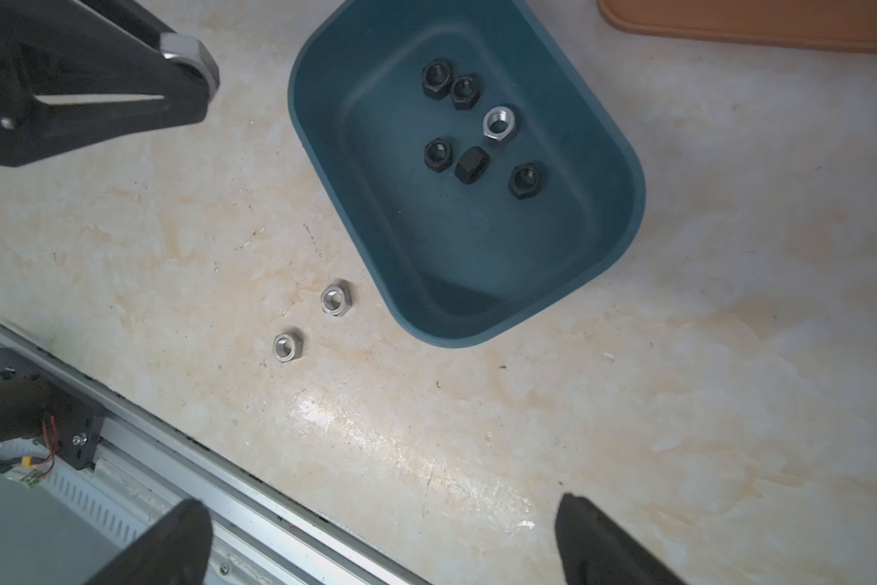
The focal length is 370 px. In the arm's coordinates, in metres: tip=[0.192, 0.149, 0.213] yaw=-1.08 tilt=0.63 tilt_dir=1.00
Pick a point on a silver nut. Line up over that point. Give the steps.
Silver nut: pixel (500, 120)
Going straight down, the gripper lands at: (474, 385)
Error right in the picture ~ 0.023 m
Error up in the picture ~ 0.191 m
Picture right, in the arm's axes = (cos(yaw), sin(yaw)) = (cos(-1.08), sin(-1.08)) = (0.471, -0.882)
Picture up, in the arm's axes = (-sin(yaw), cos(yaw)) = (0.882, 0.471)
Move = error right * picture right + error up * picture up = 0.023 * (0.471, -0.882) + 0.191 * (0.882, 0.471) = (0.179, 0.070) m
Target = tip + move = (0.192, 0.149) + (0.179, 0.070) = (0.371, 0.219) m
Distance to move = sqrt(0.179**2 + 0.070**2) = 0.192 m
Lined up before the move (within 0.02 m)? 0.192 >= 0.02, so no
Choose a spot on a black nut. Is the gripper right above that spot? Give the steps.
Black nut: pixel (437, 76)
Going straight down, the gripper lands at: (474, 385)
Error right in the picture ~ -0.025 m
Error up in the picture ~ 0.231 m
Picture right, in the arm's axes = (cos(yaw), sin(yaw)) = (cos(-1.08), sin(-1.08)) = (0.471, -0.882)
Picture up, in the arm's axes = (-sin(yaw), cos(yaw)) = (0.882, 0.471)
Move = error right * picture right + error up * picture up = -0.025 * (0.471, -0.882) + 0.231 * (0.882, 0.471) = (0.192, 0.131) m
Target = tip + move = (0.192, 0.149) + (0.192, 0.131) = (0.384, 0.280) m
Distance to move = sqrt(0.192**2 + 0.131**2) = 0.232 m
Lined up (within 0.02 m)? 0.232 >= 0.02, so no
